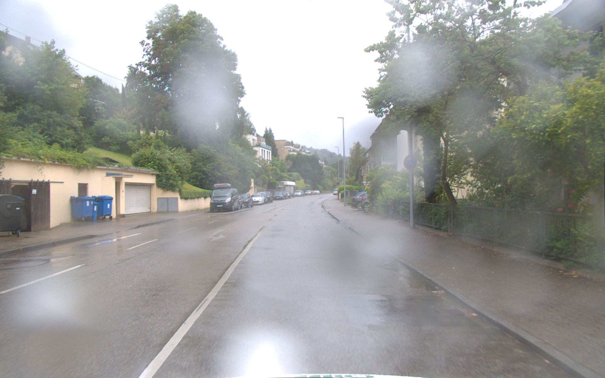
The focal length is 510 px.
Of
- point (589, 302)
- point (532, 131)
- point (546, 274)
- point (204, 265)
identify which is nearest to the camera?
point (589, 302)

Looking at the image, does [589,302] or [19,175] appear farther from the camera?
[19,175]

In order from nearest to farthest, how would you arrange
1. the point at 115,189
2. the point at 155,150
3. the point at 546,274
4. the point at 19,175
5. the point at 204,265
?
the point at 546,274 < the point at 204,265 < the point at 19,175 < the point at 115,189 < the point at 155,150

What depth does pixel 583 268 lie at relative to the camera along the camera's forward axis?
8.79 m

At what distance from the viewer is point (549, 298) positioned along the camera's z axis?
708 centimetres

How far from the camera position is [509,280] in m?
8.48

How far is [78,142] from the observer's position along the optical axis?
31.1 metres

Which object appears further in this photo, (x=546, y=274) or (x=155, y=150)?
(x=155, y=150)

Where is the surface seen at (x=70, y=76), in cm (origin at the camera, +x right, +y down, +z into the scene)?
(-1459, -645, 3136)

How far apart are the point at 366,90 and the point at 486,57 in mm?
7395

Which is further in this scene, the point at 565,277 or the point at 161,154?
the point at 161,154

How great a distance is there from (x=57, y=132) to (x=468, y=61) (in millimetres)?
24153

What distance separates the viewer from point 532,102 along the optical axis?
32.1ft

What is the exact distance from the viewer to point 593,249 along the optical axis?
28.3ft

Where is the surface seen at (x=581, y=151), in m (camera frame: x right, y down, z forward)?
(5.55, -0.65, 10.30)

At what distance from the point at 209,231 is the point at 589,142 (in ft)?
45.9

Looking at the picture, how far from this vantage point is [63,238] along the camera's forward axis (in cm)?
1836

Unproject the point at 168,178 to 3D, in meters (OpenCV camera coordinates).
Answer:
(-11.22, -0.55, 41.10)

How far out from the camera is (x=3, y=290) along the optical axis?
8522mm

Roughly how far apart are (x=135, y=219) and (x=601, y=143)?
1030 inches

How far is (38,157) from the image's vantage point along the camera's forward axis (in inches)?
975

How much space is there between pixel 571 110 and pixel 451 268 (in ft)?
11.8

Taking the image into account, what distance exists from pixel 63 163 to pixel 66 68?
7.56m
